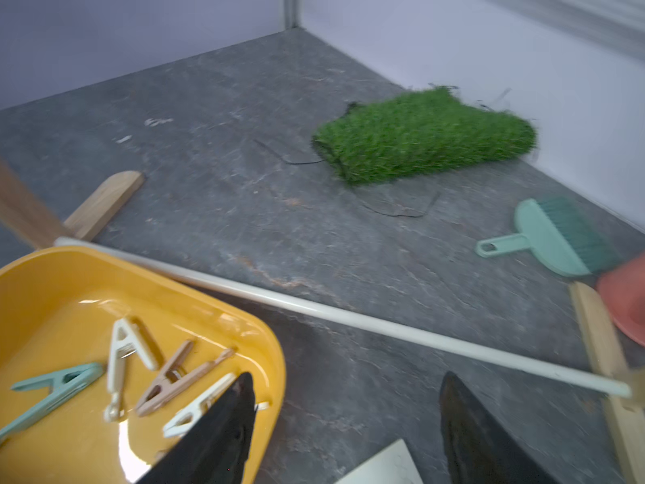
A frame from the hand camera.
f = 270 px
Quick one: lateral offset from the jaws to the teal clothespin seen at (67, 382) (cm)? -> The side offset from the fingertips to the teal clothespin seen at (67, 382) works out to 23.0 cm to the left.
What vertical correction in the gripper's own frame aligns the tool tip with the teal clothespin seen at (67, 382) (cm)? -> In gripper coordinates, the vertical correction needed to align with the teal clothespin seen at (67, 382) is 11.3 cm down.
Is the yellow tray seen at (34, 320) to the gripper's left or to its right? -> To grasp the yellow tray seen at (34, 320), the jaws have to slide left.
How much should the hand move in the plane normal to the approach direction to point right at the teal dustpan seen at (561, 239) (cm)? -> The sideways and vertical offset from the gripper's axis to the teal dustpan seen at (561, 239) is 29.7 cm to the right and 8.4 cm down.
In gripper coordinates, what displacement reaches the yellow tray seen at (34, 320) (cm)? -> Measured from the fingertips in the gripper frame, the yellow tray seen at (34, 320) lies 27.2 cm to the left, 7.9 cm down and 11.5 cm forward.
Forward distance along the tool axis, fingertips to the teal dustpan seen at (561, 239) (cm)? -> The approach-axis offset between the TCP and the teal dustpan seen at (561, 239) is 27.3 cm.
